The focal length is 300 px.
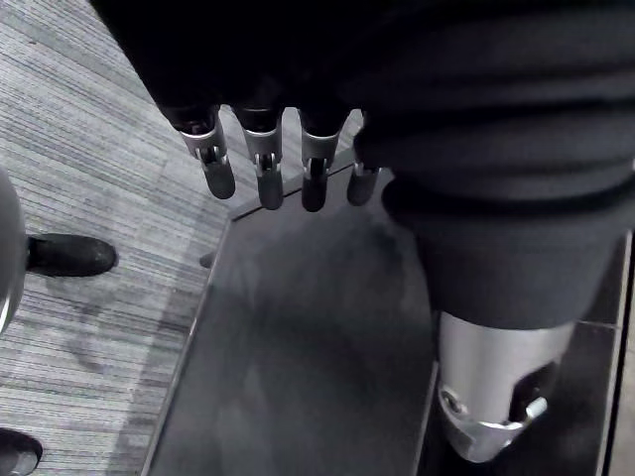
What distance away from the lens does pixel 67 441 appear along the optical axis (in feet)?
1.553

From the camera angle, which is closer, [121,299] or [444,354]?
[444,354]

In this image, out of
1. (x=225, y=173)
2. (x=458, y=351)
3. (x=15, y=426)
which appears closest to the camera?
(x=458, y=351)

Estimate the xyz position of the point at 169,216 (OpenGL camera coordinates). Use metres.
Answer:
(-0.299, 0.061, -0.564)

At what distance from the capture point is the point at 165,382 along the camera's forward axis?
55.4 centimetres

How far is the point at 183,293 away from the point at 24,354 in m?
0.239

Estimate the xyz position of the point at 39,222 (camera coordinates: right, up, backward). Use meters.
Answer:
(-0.457, 0.042, -0.467)

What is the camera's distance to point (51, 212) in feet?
1.555

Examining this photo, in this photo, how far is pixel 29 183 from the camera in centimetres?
46.1

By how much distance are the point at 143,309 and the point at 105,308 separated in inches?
2.21

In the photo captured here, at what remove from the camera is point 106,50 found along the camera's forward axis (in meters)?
0.514

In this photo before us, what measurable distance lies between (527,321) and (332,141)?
96 millimetres

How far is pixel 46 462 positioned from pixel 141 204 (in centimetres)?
44.3

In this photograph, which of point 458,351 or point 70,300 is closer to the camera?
point 458,351

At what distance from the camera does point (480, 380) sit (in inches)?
2.68

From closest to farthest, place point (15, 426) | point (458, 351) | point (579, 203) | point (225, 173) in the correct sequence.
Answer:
point (579, 203), point (458, 351), point (225, 173), point (15, 426)

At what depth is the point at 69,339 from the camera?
0.479 meters

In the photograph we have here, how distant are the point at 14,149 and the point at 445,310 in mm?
665

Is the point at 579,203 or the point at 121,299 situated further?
the point at 121,299

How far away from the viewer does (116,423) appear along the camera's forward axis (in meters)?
0.510

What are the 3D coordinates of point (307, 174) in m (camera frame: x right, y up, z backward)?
(-0.009, 0.038, -0.152)

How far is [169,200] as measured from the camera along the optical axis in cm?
56.5
